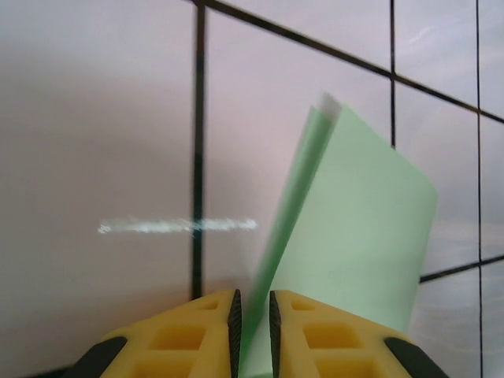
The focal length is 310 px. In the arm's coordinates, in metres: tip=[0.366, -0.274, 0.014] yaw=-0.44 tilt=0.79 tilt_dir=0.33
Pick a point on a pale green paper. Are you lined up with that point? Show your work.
Pale green paper: pixel (354, 228)
Where the gripper would land if it went straight down: (244, 299)
Gap right in the image ≈ 0.056 m
Gap up in the image ≈ 0.021 m
Image right, in the arm's axes = (cos(yaw), sin(yaw)) = (cos(-0.44), sin(-0.44)) = (0.905, -0.426)
Image up, in the arm's axes = (-sin(yaw), cos(yaw)) = (0.426, 0.905)
Move = gap right × image right + gap up × image up = 0.056 × (0.905, -0.426) + 0.021 × (0.426, 0.905) = (0.060, -0.005) m
New position = tip + move = (0.366, -0.274) + (0.060, -0.005) = (0.426, -0.279) m
Distance to move = √(0.060² + (-0.005)²) = 0.060 m
Lined up (within 0.02 m)? 0.060 ≥ 0.02, so no
